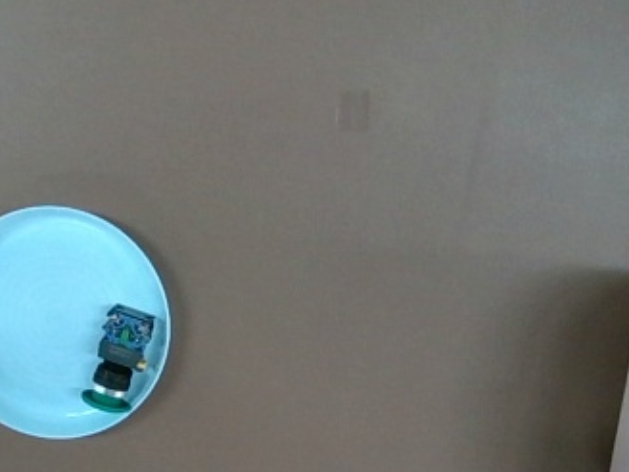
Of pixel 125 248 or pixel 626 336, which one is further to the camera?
pixel 626 336

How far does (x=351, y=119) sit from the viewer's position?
1.865 ft

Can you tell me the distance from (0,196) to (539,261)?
416mm

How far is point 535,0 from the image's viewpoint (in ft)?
1.865

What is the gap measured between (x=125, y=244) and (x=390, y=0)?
265mm

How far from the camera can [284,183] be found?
1.868 feet

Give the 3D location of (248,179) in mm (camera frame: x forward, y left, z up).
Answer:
(568, 51, 43)

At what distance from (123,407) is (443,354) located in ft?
0.821

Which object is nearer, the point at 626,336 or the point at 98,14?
the point at 98,14

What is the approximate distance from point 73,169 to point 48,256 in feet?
0.232

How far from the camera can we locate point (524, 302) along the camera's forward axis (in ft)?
1.929

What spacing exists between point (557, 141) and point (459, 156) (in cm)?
7.1

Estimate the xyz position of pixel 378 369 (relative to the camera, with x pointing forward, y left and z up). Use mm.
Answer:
(586, -48, -104)

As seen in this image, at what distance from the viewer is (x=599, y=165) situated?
1.910 ft

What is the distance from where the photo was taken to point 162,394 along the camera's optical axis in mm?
578

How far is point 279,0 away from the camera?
557 mm

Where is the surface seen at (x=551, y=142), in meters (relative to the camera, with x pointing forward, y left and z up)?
(0.579, -0.171, 0.067)

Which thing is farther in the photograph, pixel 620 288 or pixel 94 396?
pixel 620 288

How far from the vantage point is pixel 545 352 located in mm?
592

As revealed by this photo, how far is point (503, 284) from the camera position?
1.923 feet

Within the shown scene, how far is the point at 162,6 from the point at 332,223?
20.7 cm
